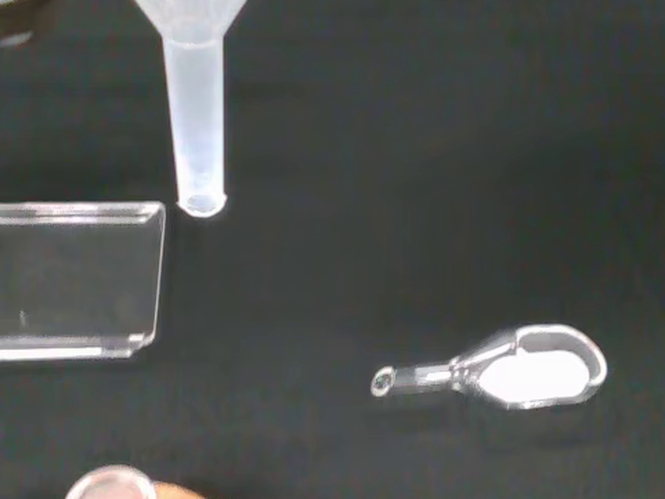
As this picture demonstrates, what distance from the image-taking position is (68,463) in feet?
1.16

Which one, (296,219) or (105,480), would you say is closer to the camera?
(105,480)

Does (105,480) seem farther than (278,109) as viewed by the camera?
No

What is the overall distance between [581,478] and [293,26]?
0.38m

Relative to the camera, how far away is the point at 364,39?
23.53 inches

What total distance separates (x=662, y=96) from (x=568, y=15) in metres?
0.11

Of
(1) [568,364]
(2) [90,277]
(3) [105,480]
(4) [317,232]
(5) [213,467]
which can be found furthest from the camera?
(4) [317,232]

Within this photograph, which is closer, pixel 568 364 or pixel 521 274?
pixel 568 364

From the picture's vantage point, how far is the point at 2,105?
1.705 feet

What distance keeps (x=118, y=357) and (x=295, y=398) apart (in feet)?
0.28

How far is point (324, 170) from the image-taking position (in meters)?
0.50

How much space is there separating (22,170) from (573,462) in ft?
1.09

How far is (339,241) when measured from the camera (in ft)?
1.49

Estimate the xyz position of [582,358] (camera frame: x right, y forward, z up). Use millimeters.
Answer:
(116, 391, -51)

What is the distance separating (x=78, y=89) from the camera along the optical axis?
21.10 inches

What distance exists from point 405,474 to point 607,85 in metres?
0.34

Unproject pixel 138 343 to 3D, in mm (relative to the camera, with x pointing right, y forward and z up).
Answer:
(-91, 398, -45)

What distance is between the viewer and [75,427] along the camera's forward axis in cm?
36.5

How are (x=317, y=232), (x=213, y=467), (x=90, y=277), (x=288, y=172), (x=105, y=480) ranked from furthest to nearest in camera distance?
(x=288, y=172) > (x=317, y=232) > (x=90, y=277) > (x=213, y=467) > (x=105, y=480)

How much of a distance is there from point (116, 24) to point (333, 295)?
28.4cm

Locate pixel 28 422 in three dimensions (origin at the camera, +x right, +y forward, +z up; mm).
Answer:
(-132, 366, -75)

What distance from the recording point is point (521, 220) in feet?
1.56

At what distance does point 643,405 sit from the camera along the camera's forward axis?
390 mm
